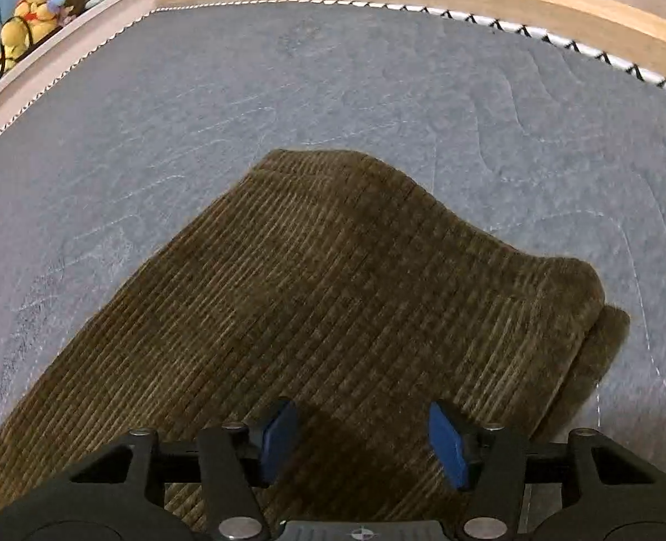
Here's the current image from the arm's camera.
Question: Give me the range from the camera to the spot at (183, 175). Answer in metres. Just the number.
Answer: 0.361

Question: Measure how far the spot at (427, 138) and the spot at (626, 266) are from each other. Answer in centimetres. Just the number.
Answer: 17.1

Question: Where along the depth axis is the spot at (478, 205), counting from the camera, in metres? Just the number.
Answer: 0.240

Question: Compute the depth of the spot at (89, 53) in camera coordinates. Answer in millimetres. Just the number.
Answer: 1003

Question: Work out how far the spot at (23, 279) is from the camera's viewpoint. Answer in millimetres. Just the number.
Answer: 368

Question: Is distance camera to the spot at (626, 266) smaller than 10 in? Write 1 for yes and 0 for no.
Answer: 1

